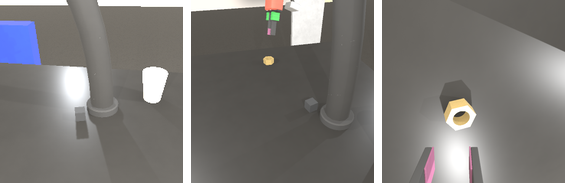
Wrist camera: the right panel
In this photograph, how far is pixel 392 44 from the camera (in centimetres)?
15.9

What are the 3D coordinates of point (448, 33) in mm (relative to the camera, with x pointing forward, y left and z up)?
(172, 30, 69)

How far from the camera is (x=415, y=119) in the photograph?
20.9 centimetres

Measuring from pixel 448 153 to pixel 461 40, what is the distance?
0.192 m

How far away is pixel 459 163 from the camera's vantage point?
0.279m

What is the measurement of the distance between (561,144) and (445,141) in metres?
0.281

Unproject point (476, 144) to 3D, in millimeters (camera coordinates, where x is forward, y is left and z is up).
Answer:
(271, -4, -98)

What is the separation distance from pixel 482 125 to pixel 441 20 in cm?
17.2

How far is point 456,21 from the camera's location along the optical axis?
16.9 cm

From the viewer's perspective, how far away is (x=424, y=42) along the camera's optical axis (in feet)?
0.551

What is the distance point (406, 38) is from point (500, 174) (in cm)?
33.3

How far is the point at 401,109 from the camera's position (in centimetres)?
19.5

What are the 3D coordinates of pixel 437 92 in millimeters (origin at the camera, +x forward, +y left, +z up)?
(201, 50, -2)

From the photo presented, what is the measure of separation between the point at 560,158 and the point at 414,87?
39.6cm

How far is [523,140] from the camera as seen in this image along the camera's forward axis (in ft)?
1.007

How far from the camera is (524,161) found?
34.4cm

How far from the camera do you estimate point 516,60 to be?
8.56 inches
